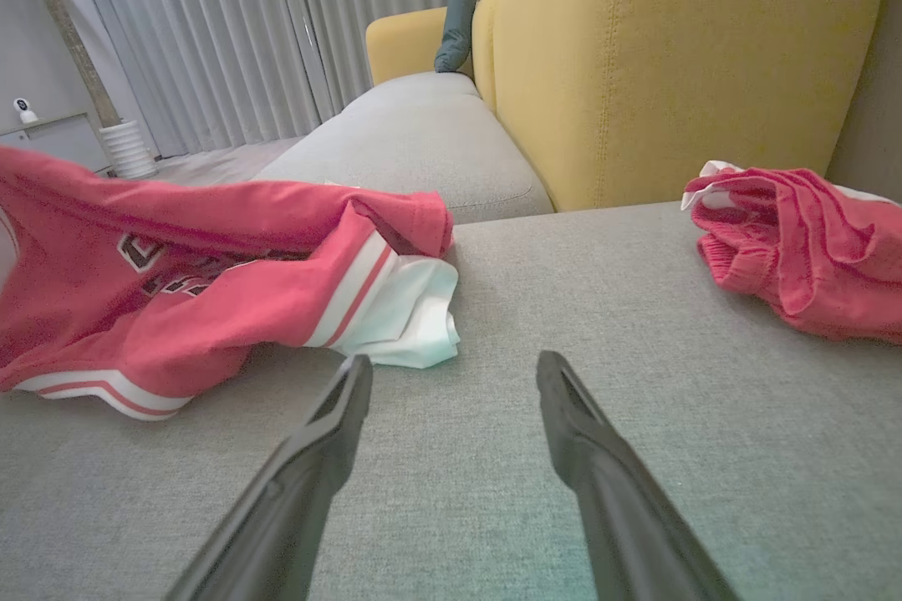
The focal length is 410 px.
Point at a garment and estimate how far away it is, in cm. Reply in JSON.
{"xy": [104, 286], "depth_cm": 22.6}
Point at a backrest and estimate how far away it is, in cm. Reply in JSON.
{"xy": [635, 88], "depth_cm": 43.3}
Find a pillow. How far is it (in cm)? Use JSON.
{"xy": [453, 52], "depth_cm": 202.9}
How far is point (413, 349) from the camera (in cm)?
20.3
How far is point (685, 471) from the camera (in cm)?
15.2
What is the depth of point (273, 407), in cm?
20.3
